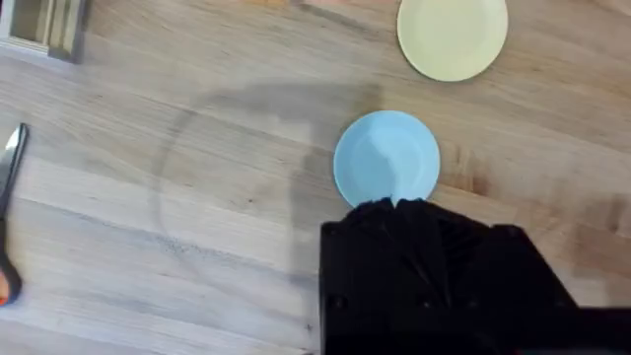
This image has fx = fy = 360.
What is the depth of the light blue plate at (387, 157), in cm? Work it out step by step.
Actual size: about 11.6 cm
Edge pixels: (332, 161), (439, 151)
Apparent size = sqrt((439 - 332)^2 + (161 - 151)^2) = 107 px
Distance from the camera = focal length * actual size / apparent size = 360 * 11.6 / 107 = 39.0 cm
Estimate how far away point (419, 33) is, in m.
0.37
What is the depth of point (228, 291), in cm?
40.7
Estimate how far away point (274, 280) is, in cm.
40.7
